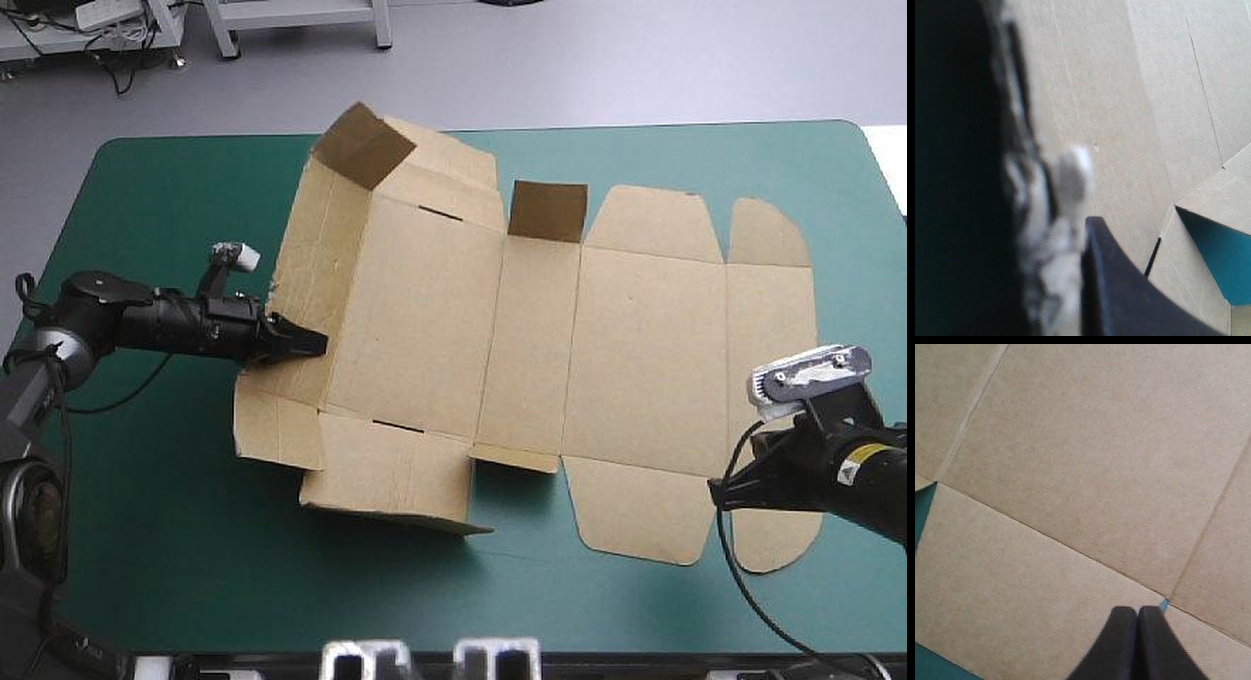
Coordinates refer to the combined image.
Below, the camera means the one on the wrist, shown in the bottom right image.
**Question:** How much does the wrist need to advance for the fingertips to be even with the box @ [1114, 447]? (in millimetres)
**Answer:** Roughly 140 mm.

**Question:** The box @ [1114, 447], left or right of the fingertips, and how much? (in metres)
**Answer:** 0.011 m to the left.

